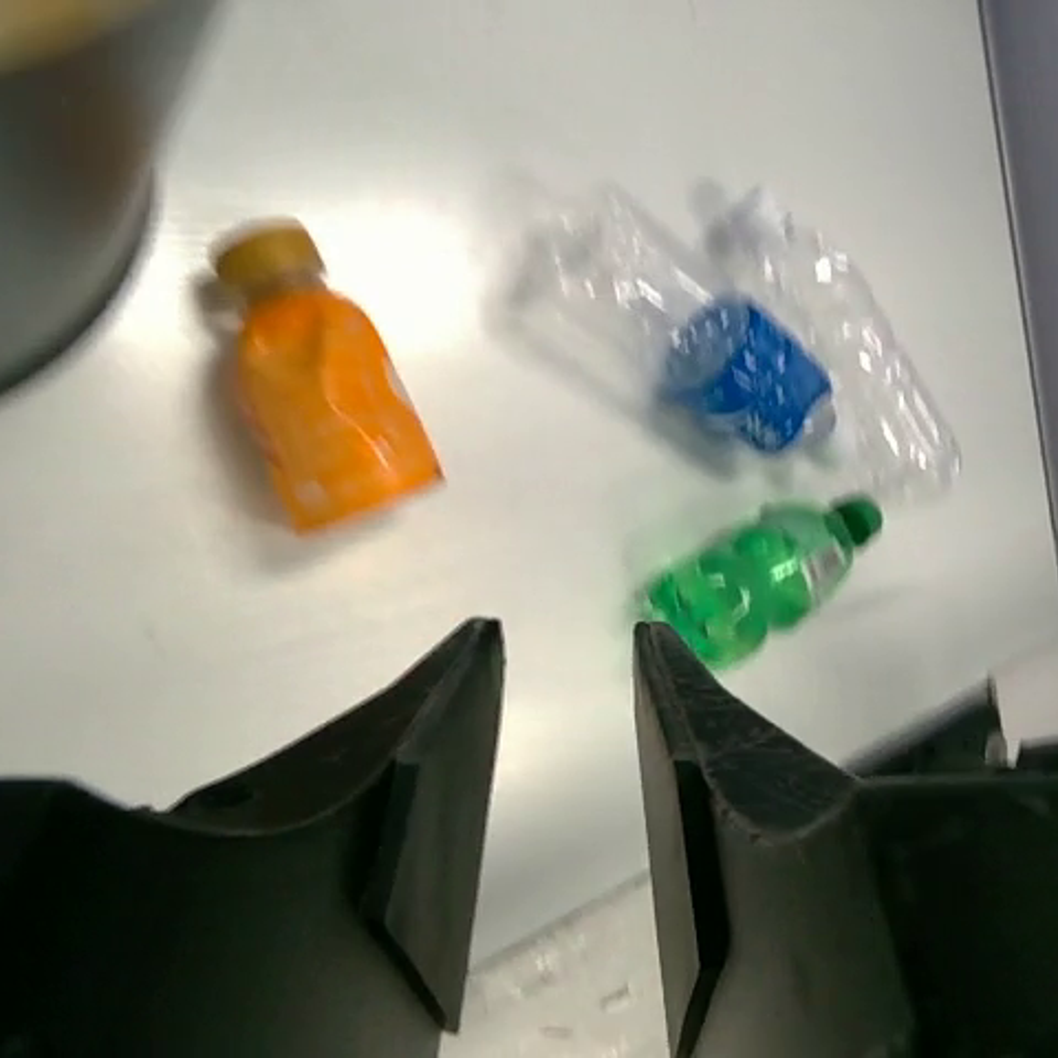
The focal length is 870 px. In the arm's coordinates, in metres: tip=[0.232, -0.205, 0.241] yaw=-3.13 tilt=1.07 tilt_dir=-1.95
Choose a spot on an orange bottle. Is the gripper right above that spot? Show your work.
Orange bottle: pixel (342, 439)
Where the gripper would land: (240, 613)
Error right in the image ≈ 0.021 m
Error up in the image ≈ 0.063 m
Image right, in the arm's axes = (cos(yaw), sin(yaw)) = (cos(-3.13), sin(-3.13)) = (-1.000, -0.012)
Image up, in the arm's axes = (-sin(yaw), cos(yaw)) = (0.012, -1.000)
Move = error right × image right + error up × image up = 0.021 × (-1.000, -0.012) + 0.063 × (0.012, -1.000) = (-0.020, -0.063) m
Target = tip + move = (0.232, -0.205) + (-0.020, -0.063) = (0.212, -0.268) m
Length of the move = √((-0.020)² + (-0.063)²) = 0.066 m
Lined up (within 0.02 m)? 0.066 ≥ 0.02, so no
